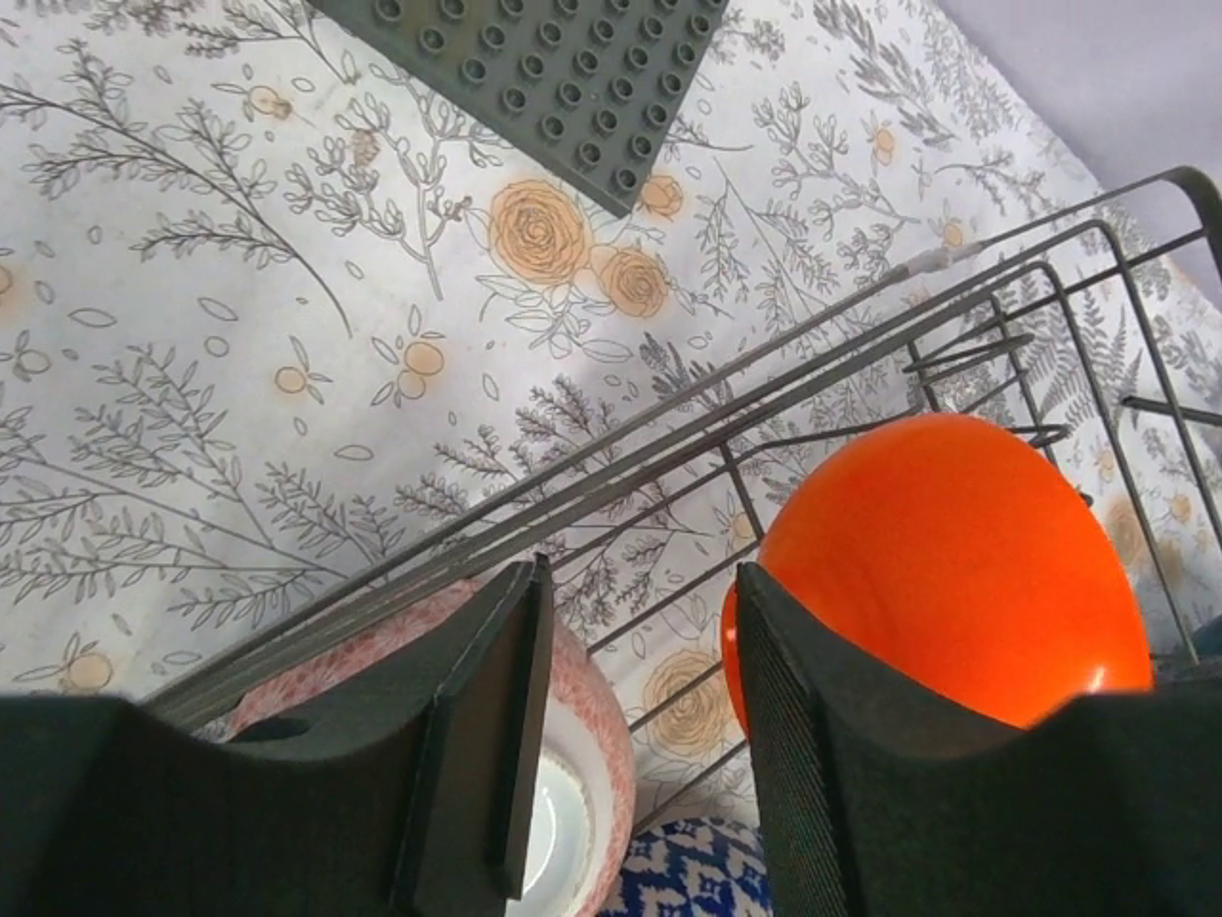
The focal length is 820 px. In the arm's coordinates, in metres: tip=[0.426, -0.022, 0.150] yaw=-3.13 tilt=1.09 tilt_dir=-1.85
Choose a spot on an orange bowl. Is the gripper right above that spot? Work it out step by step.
Orange bowl: pixel (940, 553)
Where the gripper would land: (438, 576)
Gap right in the image ~ 0.062 m
Gap up in the image ~ 0.004 m
Image right, in the arm's axes = (cos(yaw), sin(yaw)) = (cos(-3.13), sin(-3.13)) = (-1.000, -0.012)
Image up, in the arm's axes = (-sin(yaw), cos(yaw)) = (0.012, -1.000)
Move = gap right * image right + gap up * image up = 0.062 * (-1.000, -0.012) + 0.004 * (0.012, -1.000) = (-0.062, -0.005) m
Target = tip + move = (0.426, -0.022) + (-0.062, -0.005) = (0.364, -0.027) m
Distance to move = sqrt((-0.062)**2 + (-0.005)**2) = 0.062 m
Lined up (within 0.02 m)? 0.062 >= 0.02, so no
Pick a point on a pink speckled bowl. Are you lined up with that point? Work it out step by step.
Pink speckled bowl: pixel (587, 755)
Where the gripper would land: (438, 576)
Gap right in the image ~ 0.021 m
Gap up in the image ~ -0.045 m
Image right, in the arm's axes = (cos(yaw), sin(yaw)) = (cos(-3.13), sin(-3.13)) = (-1.000, -0.012)
Image up, in the arm's axes = (-sin(yaw), cos(yaw)) = (0.012, -1.000)
Move = gap right * image right + gap up * image up = 0.021 * (-1.000, -0.012) + (-0.045) * (0.012, -1.000) = (-0.022, 0.045) m
Target = tip + move = (0.426, -0.022) + (-0.022, 0.045) = (0.404, 0.023) m
Distance to move = sqrt((-0.022)**2 + 0.045**2) = 0.050 m
Lined up (within 0.02 m)? 0.050 >= 0.02, so no
